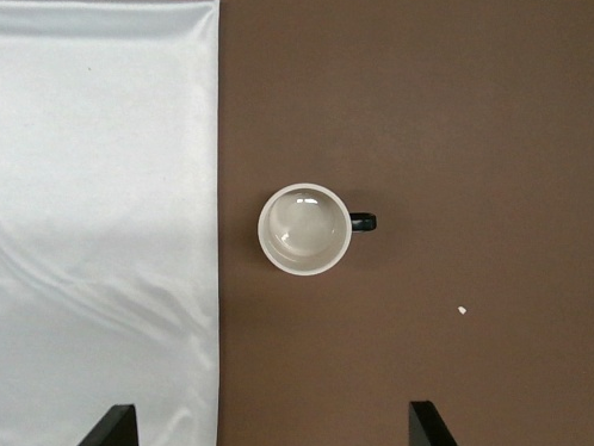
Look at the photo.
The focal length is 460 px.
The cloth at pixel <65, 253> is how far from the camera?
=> 55.5cm.
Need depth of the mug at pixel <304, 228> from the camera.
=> 54.7cm.
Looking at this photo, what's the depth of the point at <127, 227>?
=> 55.1cm.
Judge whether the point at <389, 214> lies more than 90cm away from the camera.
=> No.
